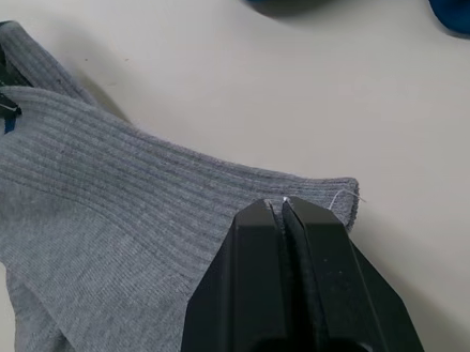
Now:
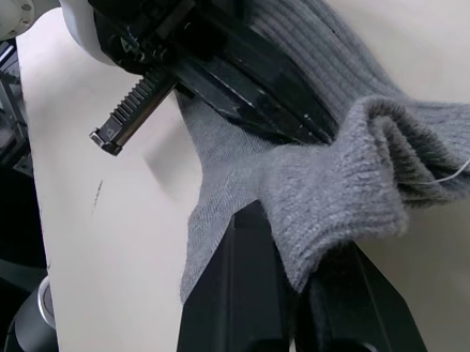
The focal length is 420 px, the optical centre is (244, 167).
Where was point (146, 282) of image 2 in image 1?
out of view
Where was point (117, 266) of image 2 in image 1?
out of view
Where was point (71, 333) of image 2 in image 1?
out of view
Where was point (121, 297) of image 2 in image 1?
out of view
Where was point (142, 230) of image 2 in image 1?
out of view
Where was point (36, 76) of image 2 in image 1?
out of view
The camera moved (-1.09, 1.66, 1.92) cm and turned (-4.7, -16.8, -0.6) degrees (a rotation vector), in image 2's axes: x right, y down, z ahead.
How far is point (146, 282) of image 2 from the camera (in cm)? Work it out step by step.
In image 1: out of view, so can't triangulate
Depth ≈ 17.3 cm
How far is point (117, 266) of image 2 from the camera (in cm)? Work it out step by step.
In image 1: out of view, so can't triangulate
Depth ≈ 18.6 cm
